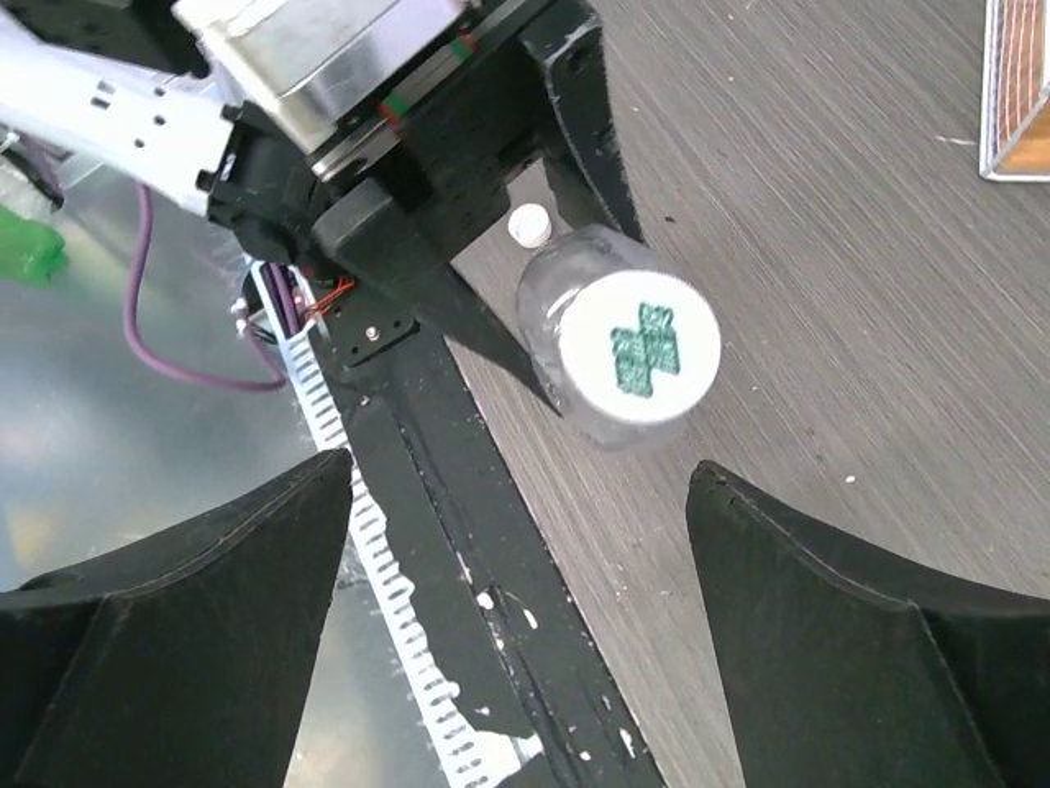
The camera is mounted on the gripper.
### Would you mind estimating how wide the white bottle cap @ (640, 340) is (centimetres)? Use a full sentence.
The true width of the white bottle cap @ (640, 340) is 3.0 centimetres.

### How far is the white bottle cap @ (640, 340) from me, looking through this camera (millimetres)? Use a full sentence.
The range from the camera to the white bottle cap @ (640, 340) is 122 millimetres.

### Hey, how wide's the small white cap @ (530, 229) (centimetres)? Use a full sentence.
To fit around the small white cap @ (530, 229), the fingers should spread 3.3 centimetres.

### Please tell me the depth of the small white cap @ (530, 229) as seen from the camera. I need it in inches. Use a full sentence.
The small white cap @ (530, 229) sits 18.9 inches from the camera.

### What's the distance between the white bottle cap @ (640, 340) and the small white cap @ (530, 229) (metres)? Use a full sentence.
The direct distance between the white bottle cap @ (640, 340) and the small white cap @ (530, 229) works out to 0.376 metres.

